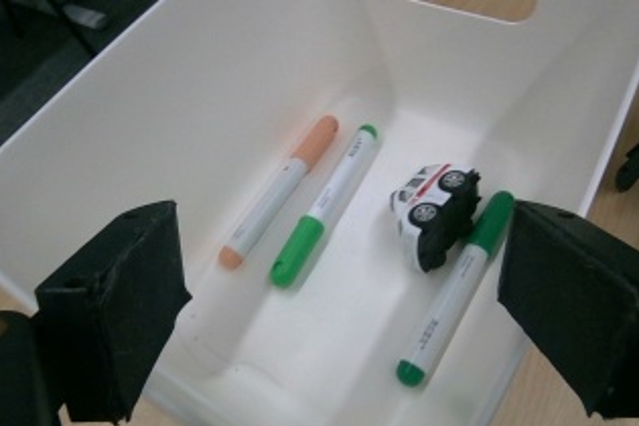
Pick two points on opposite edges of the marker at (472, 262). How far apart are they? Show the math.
Physical size ≈ 12.9 cm
Endpoints: (406, 385), (510, 195)
Apparent size = sqrt((510 - 406)^2 + (385 - 195)^2) = 217 px
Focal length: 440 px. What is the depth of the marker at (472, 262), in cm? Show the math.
Distance = focal length * physical size / apparent size = 440 * 12.9 / 217 = 26.2 cm
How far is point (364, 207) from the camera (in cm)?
29.5
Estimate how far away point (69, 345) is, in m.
0.07
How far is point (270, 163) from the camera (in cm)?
31.0
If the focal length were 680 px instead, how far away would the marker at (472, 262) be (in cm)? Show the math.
Distance = focal length * physical size / apparent size = 680 * 12.9 / 217 = 40.4 cm
